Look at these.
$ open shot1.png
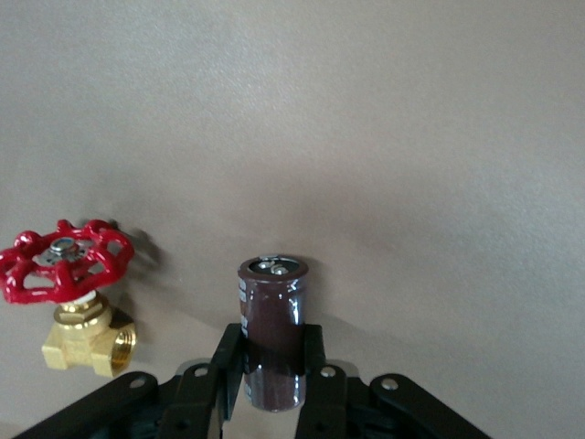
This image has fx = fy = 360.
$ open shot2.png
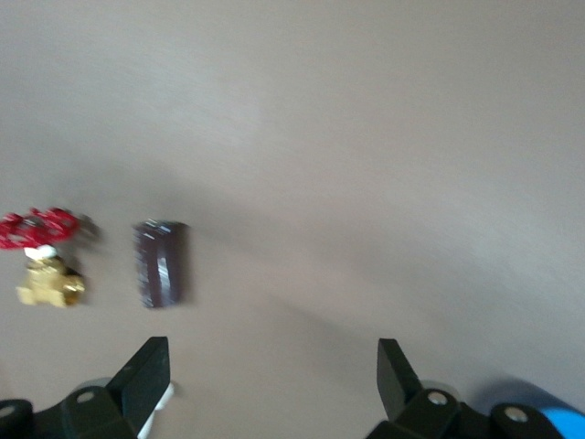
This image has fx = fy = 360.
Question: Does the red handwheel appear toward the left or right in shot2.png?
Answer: left

